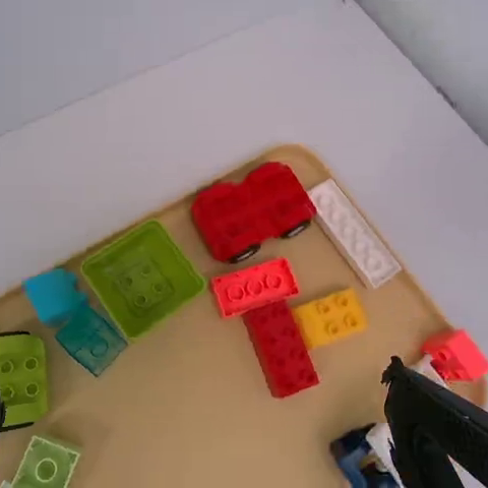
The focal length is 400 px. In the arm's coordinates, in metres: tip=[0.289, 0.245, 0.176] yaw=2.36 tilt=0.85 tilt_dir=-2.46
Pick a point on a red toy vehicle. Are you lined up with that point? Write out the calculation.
Red toy vehicle: at (268, 205)
Going straight down, the gripper lands at: (162, 402)
Error right in the image ≈ 0.081 m
Error up in the image ≈ 0.145 m
Image right, in the arm's axes = (cos(yaw), sin(yaw)) = (cos(2.36), sin(2.36)) = (-0.710, 0.704)
Image up, in the arm's axes = (-sin(yaw), cos(yaw)) = (-0.704, -0.710)
Move = error right × image right + error up × image up = 0.081 × (-0.710, 0.704) + 0.145 × (-0.704, -0.710) = (-0.160, -0.046) m
Goal = tip + move = (0.289, 0.245) + (-0.160, -0.046) = (0.129, 0.199) m
Length of the move = √((-0.160)² + (-0.046)²) = 0.166 m
Lined up (within 0.02 m)? 0.166 ≥ 0.02, so no
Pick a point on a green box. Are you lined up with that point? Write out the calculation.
Green box: at (141, 279)
Going straight down, the gripper lands at: (162, 402)
Error right in the image ≈ -0.018 m
Error up in the image ≈ 0.085 m
Image right, in the arm's axes = (cos(yaw), sin(yaw)) = (cos(2.36), sin(2.36)) = (-0.710, 0.704)
Image up, in the arm's axes = (-sin(yaw), cos(yaw)) = (-0.704, -0.710)
Move = error right × image right + error up × image up = -0.018 × (-0.710, 0.704) + 0.085 × (-0.704, -0.710) = (-0.047, -0.073) m
Goal = tip + move = (0.289, 0.245) + (-0.047, -0.073) = (0.242, 0.172) m
Length of the move = √((-0.047)² + (-0.073)²) = 0.087 m
Lined up (within 0.02 m)? 0.087 ≥ 0.02, so no
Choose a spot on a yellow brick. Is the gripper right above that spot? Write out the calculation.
Yellow brick: at (327, 319)
Going straight down, the gripper lands at: (162, 402)
Error right in the image ≈ 0.123 m
Error up in the image ≈ 0.057 m
Image right, in the arm's axes = (cos(yaw), sin(yaw)) = (cos(2.36), sin(2.36)) = (-0.710, 0.704)
Image up, in the arm's axes = (-sin(yaw), cos(yaw)) = (-0.704, -0.710)
Move = error right × image right + error up × image up = 0.123 × (-0.710, 0.704) + 0.057 × (-0.704, -0.710) = (-0.127, 0.046) m
Goal = tip + move = (0.289, 0.245) + (-0.127, 0.046) = (0.162, 0.291) m
Length of the move = √((-0.127)² + 0.046²) = 0.135 m
Lined up (within 0.02 m)? 0.135 ≥ 0.02, so no
